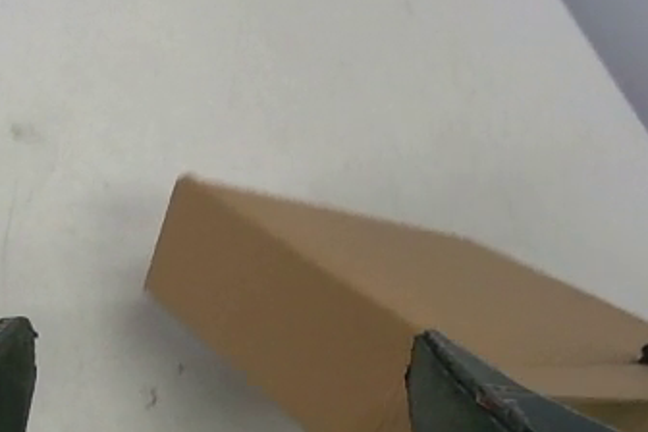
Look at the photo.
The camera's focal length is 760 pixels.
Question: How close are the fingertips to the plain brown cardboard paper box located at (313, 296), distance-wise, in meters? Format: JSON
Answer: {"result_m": 0.150}

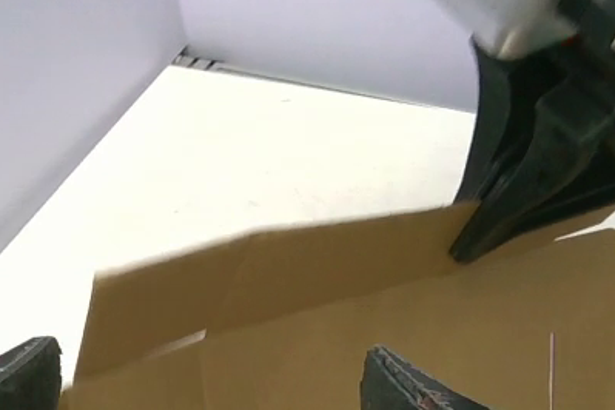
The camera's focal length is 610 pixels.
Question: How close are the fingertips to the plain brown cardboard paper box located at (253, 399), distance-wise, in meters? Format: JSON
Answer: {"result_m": 0.114}

